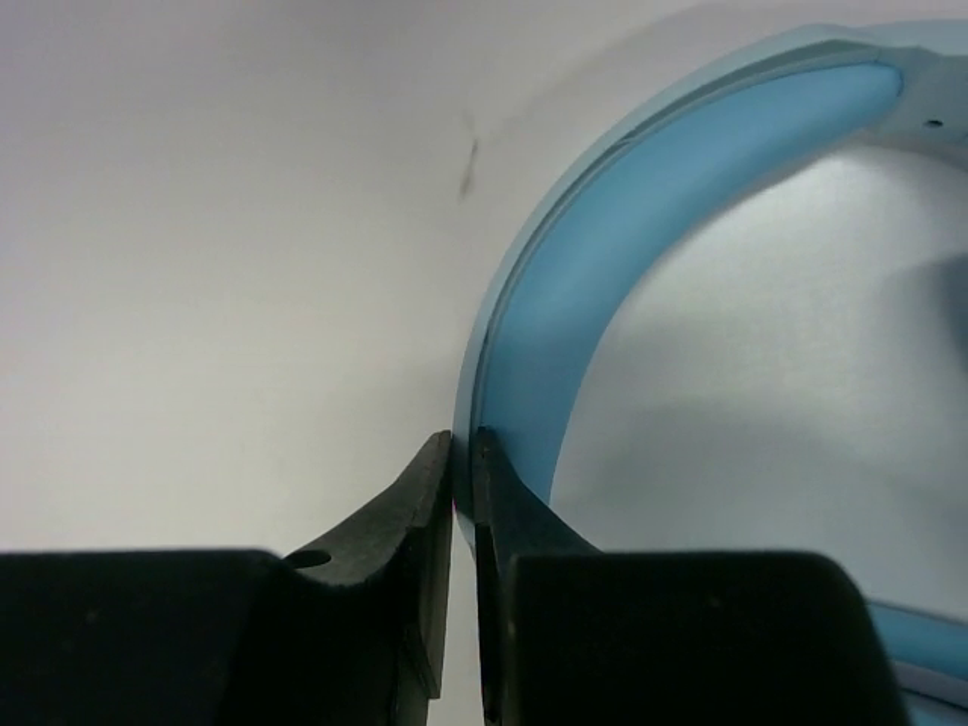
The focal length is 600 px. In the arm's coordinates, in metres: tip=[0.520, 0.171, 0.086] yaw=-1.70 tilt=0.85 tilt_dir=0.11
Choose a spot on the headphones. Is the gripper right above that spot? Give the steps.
Headphones: at (764, 109)
Spot straight below the gripper: (510, 417)
Offset right in the picture ~ 0.073 m
Offset up in the picture ~ 0.085 m
Picture right, in the arm's axes = (cos(yaw), sin(yaw)) = (cos(-1.70), sin(-1.70)) = (-0.129, -0.992)
Picture up, in the arm's axes = (-sin(yaw), cos(yaw)) = (0.992, -0.129)
Move = offset right * picture right + offset up * picture up = 0.073 * (-0.129, -0.992) + 0.085 * (0.992, -0.129) = (0.075, -0.083) m
New position = tip + move = (0.520, 0.171) + (0.075, -0.083) = (0.595, 0.088) m
Length of the move = sqrt(0.075**2 + (-0.083)**2) = 0.112 m
Lined up (within 0.02 m)? 0.112 >= 0.02, so no
